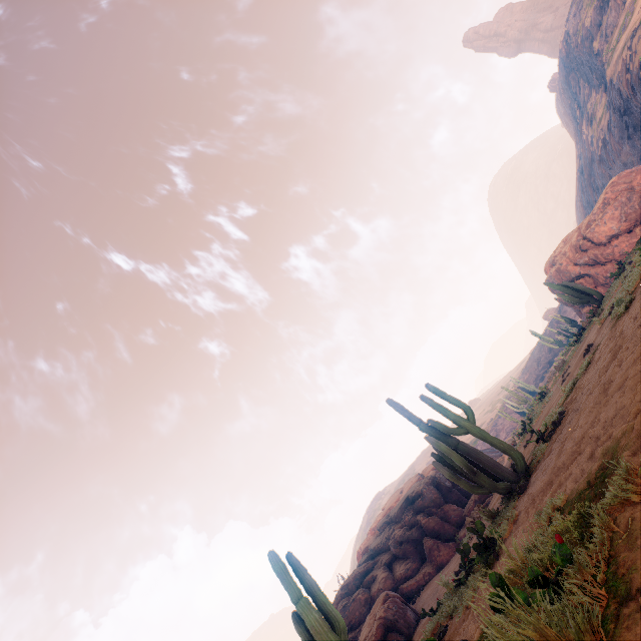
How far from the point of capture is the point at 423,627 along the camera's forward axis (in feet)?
32.3

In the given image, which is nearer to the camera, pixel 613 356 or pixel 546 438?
pixel 613 356

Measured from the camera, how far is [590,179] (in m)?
52.6

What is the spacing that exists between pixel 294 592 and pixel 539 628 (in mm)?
7310

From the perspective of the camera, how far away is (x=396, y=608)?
38.8 feet

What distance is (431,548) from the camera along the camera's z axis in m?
15.7

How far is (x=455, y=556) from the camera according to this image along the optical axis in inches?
550

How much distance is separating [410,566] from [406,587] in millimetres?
1101

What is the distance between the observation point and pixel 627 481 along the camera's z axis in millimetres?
2146

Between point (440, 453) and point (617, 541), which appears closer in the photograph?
point (617, 541)

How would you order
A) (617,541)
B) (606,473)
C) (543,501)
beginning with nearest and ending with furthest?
(617,541) < (606,473) < (543,501)

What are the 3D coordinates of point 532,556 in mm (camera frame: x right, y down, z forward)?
(1788, 1991, 2705)

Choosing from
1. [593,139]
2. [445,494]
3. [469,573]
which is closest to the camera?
[469,573]

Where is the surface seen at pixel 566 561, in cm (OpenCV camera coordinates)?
(157, 154, 205)

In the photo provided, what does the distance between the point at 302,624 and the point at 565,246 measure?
3108 cm

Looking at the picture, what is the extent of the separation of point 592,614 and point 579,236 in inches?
1233

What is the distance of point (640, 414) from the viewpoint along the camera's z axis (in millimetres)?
2707

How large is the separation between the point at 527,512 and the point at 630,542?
4.04 meters

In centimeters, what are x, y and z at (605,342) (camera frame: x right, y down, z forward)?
(731, 55, 822)

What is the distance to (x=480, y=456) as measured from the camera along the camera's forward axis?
27.2 feet

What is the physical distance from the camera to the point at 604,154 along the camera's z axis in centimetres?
4294

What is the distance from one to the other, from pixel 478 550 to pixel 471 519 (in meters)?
9.60

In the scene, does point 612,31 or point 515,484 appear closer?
point 515,484
